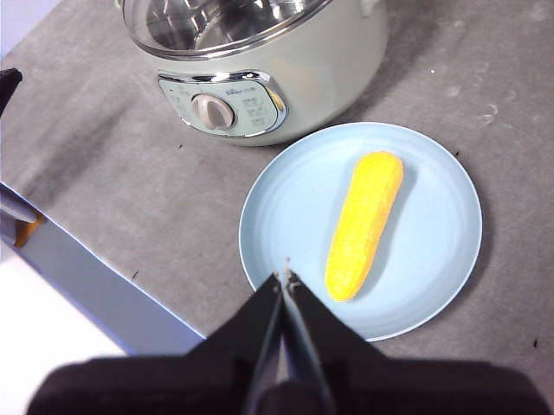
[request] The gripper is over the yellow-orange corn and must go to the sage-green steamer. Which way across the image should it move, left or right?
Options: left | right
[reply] left
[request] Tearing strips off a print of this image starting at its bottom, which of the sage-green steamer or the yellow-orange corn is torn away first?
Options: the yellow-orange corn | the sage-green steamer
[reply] the yellow-orange corn
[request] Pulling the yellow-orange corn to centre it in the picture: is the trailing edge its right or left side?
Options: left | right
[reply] right
